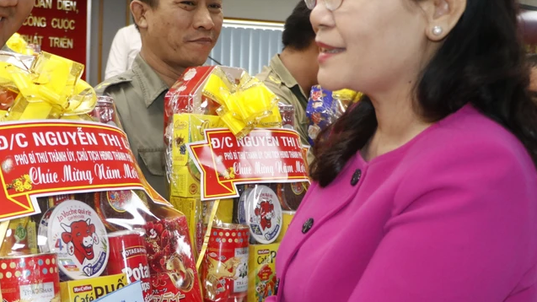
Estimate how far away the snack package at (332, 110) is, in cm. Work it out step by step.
Edge pixels: (310, 141), (360, 93)
Actual size ≈ 21.7 cm
Size in pixels = √((360 − 310)² + (141 − 93)²) = 69 px
Focal length ≈ 670 px
Distance from the camera = focal length × actual size / size in pixels = 670 × 21.7 / 69 = 210.7 cm
